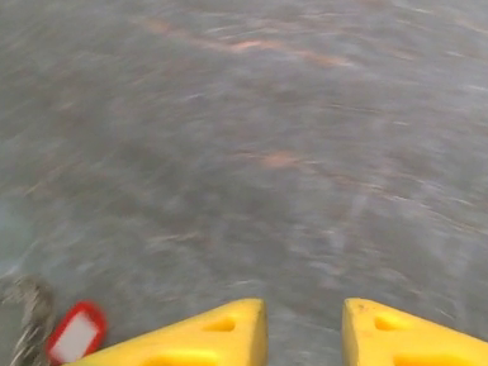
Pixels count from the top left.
what's the side-to-side gap from the fingers to the red tag at 77,336
[A] 11.7 cm left
[B] 11.7 cm right
A
In the wrist-mounted camera's picture, how far above or below the tool's aim does the red tag at 77,336 appear?
[A] 13.1 cm up
[B] 13.1 cm down
B
Is the gripper going to be short of the red tag at 77,336 even after moving 30 cm in the direction it points?
[A] No
[B] Yes
A
